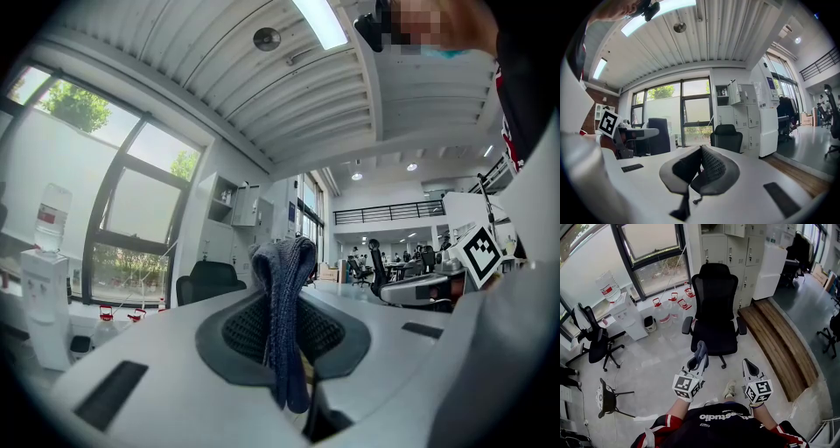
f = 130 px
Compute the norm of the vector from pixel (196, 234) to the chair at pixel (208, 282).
0.42 m
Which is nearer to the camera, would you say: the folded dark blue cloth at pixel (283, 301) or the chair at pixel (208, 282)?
the folded dark blue cloth
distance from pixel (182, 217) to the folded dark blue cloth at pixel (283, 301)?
1.83 m
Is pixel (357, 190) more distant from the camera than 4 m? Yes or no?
yes
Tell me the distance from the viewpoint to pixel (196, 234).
1.04 m
